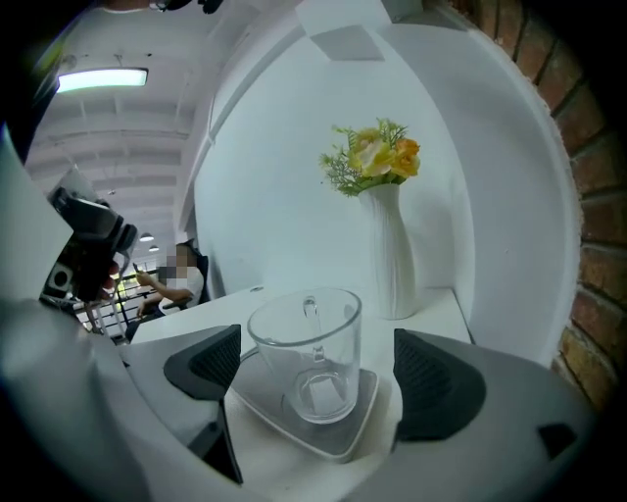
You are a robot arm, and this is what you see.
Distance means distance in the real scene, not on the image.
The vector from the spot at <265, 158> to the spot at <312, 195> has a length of 0.355 m.
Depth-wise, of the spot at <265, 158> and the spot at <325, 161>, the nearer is the spot at <325, 161>.
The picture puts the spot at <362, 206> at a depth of 0.253 m.
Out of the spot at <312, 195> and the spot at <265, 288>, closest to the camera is the spot at <312, 195>.
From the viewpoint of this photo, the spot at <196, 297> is 1.048 m away.
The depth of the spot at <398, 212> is 0.225 m.
